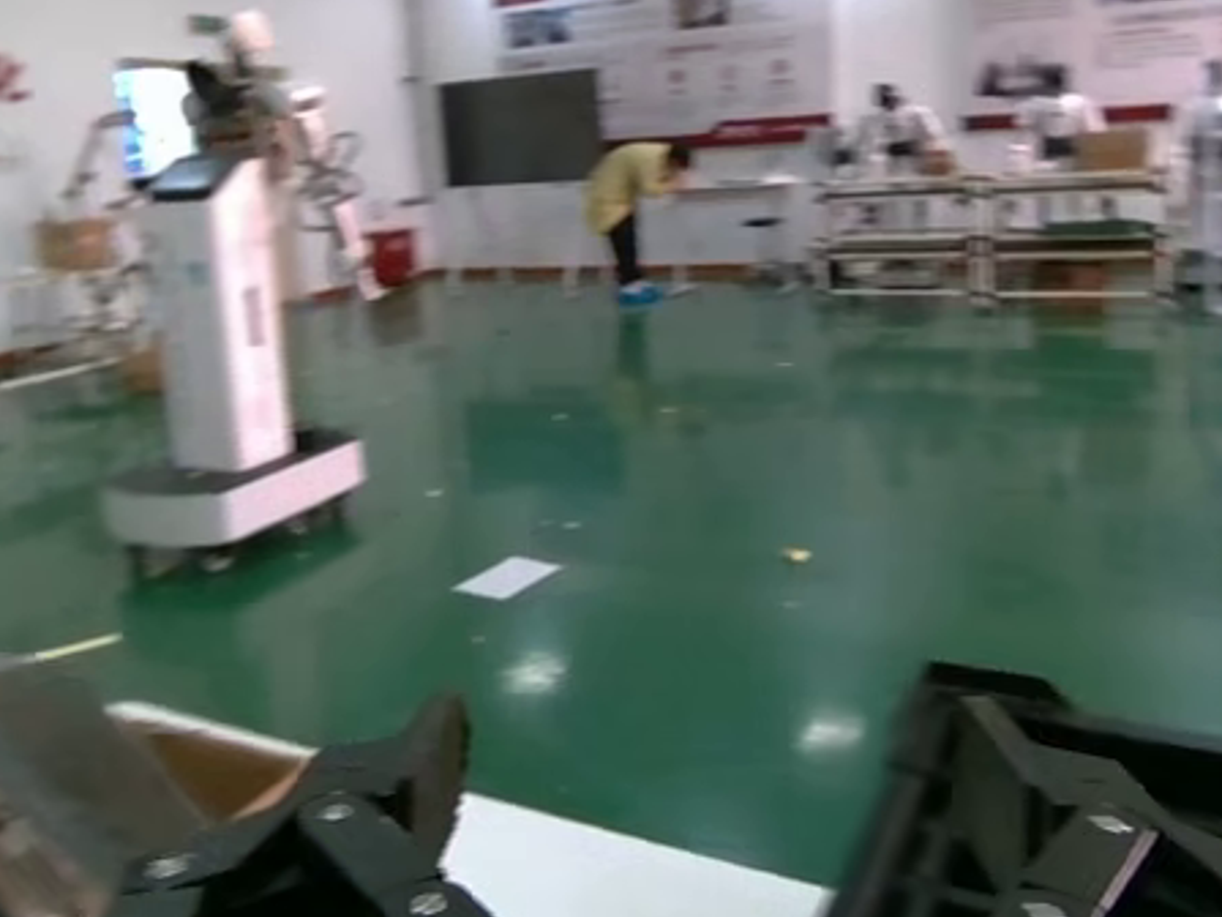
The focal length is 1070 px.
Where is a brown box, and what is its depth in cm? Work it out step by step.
Location: (1111, 151)
Edge pixels: (1076, 150), (1146, 150)
Size in pixels = 1146 − 1076 = 70 px
True size ≈ 35.2 cm
Distance = focal length × true size ÷ size in pixels = 1070 × 35.2 ÷ 70 = 538.1 cm
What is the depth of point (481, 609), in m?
2.669
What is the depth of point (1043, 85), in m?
6.415
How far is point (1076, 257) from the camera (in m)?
5.838
